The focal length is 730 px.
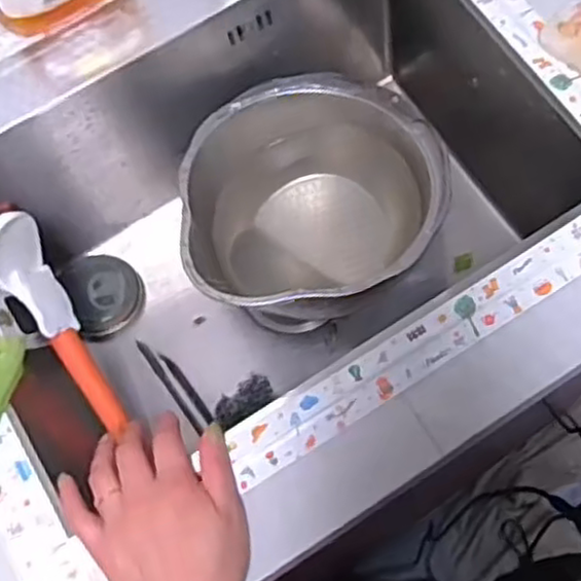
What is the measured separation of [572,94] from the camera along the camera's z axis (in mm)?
541

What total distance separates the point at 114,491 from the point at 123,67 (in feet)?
1.181

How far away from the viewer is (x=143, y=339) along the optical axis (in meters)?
0.725

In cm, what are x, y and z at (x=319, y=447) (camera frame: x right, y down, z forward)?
(2.0, 10.6, 48.2)

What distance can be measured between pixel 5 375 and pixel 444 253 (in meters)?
0.409

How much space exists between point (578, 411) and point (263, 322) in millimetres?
716

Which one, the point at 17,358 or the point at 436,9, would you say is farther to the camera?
the point at 436,9

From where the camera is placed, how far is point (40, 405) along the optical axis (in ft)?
2.002

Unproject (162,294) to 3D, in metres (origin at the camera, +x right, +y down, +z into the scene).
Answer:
(-0.123, 0.006, 0.745)

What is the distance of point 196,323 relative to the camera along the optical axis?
73.7 cm

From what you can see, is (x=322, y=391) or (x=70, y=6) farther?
(x=70, y=6)

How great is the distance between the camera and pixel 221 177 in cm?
68.5

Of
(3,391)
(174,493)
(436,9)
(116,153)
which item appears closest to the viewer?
(174,493)

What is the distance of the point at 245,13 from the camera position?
649 mm

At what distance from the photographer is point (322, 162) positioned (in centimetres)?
69.7

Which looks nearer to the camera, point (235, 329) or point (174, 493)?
point (174, 493)

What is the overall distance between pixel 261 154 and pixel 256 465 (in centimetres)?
31.6

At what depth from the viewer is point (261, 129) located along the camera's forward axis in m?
0.683

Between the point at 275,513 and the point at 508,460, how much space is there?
769mm

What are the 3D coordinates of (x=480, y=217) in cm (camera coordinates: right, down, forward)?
(19.1, -7.3, 71.5)

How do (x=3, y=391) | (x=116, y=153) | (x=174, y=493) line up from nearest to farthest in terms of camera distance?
1. (x=174, y=493)
2. (x=3, y=391)
3. (x=116, y=153)

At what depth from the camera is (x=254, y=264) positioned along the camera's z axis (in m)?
0.724

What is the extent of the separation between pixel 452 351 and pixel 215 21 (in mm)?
354
